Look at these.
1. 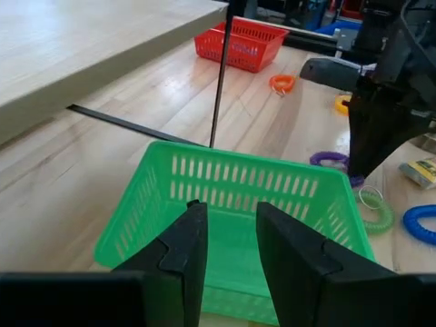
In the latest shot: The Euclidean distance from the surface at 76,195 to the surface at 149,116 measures 15.4 cm.
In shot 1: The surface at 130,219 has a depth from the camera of 19.3 cm.
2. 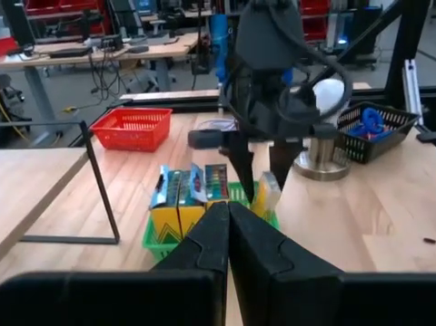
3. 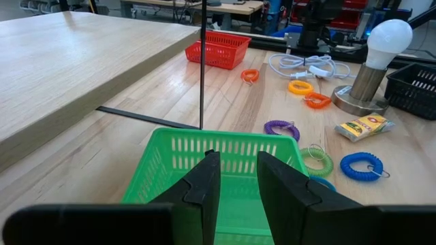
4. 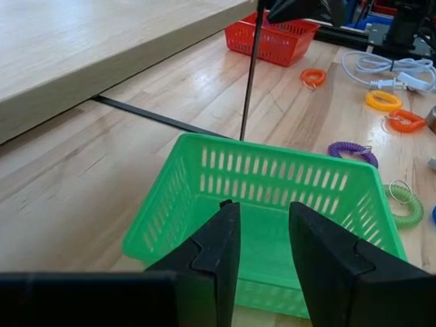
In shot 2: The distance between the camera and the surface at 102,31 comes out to 311.7 cm.
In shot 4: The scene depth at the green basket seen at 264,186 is 24.5 cm.
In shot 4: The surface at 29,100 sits 9.6 cm from the camera.
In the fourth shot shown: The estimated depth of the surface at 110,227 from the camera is 23.7 cm.
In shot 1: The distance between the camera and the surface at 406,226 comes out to 27.1 cm.
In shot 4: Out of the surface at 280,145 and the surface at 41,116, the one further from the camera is the surface at 280,145.
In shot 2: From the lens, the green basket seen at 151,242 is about 33.0 cm away.
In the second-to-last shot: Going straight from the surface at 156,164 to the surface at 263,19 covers 275.9 cm.
